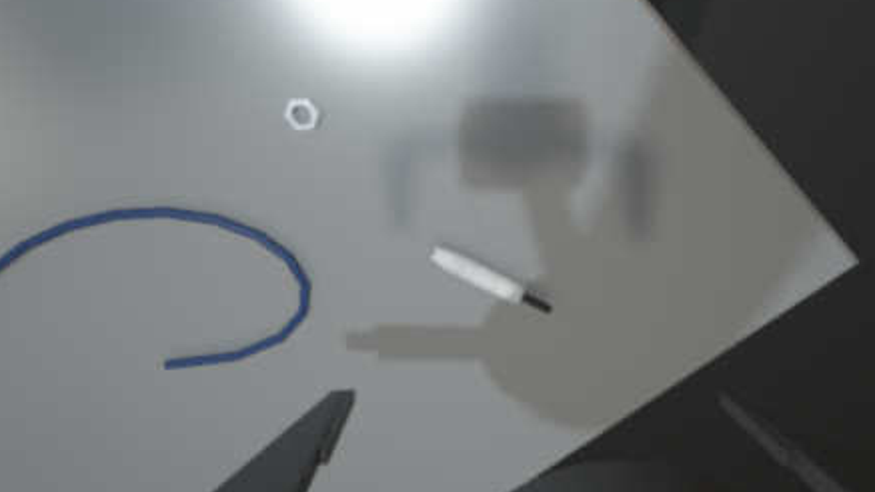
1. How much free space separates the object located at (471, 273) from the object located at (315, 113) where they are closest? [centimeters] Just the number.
6
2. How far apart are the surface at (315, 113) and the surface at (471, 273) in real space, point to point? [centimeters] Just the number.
8
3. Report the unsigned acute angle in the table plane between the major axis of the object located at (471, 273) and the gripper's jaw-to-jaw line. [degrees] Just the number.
28
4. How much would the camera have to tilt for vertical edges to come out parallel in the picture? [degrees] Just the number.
62
